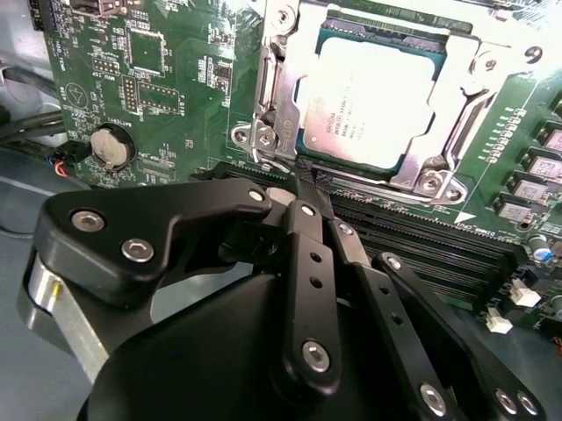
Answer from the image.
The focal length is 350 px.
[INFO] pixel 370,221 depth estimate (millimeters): 160
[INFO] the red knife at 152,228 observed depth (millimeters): Not in frame
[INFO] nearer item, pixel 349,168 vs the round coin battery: pixel 349,168
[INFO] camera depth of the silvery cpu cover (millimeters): 117
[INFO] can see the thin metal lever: Y
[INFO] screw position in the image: 264,139
